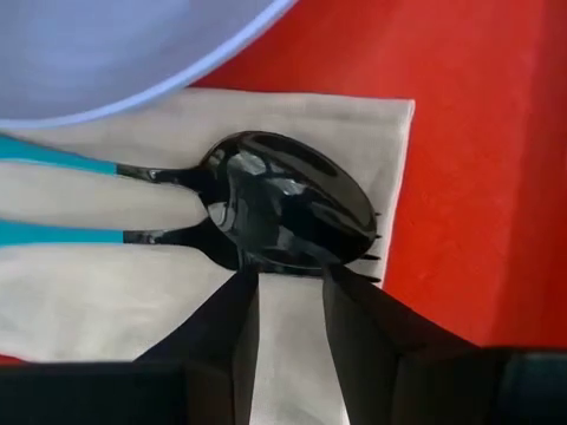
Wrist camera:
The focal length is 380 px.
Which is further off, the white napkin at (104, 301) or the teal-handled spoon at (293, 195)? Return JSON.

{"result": "white napkin"}

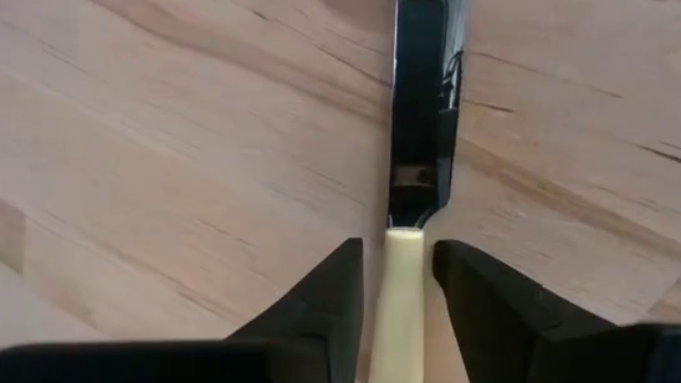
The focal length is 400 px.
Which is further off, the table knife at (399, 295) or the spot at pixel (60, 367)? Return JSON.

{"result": "table knife at (399, 295)"}

